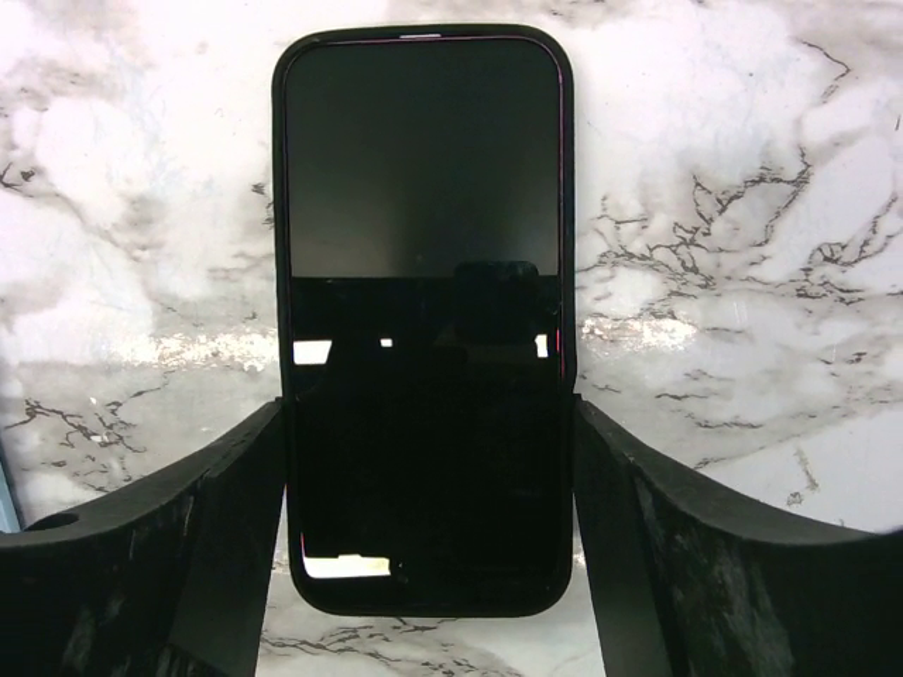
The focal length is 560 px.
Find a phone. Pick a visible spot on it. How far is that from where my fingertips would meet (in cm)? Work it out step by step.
Where the fingertips would meet: at (432, 415), depth ≈ 14.9 cm
Phone: at (425, 137), depth ≈ 14.4 cm
Forward = object depth - fingertip depth = 14.4 - 14.9 = -0.5 cm
Right of the fingertips ≈ -0.2 cm
Down from the fingertips ≈ -7.3 cm
Total distance = sqrt(forward^2 + right^2 + down^2) = sqrt((-0.5)^2 + (-0.2)^2 + (-7.3)^2) = 7.3 cm
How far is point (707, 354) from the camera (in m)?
0.150
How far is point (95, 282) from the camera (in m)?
0.155
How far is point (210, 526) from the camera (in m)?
0.095
